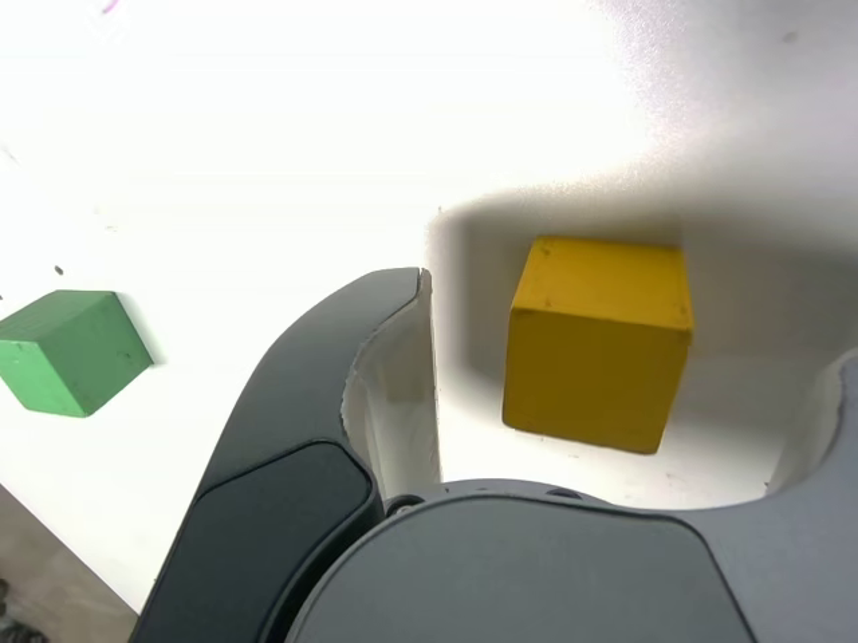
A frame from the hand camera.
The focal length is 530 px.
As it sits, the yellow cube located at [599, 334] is 4.0 cm tall.
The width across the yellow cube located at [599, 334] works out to 4.0 cm.
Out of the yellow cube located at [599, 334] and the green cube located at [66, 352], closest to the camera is the yellow cube.
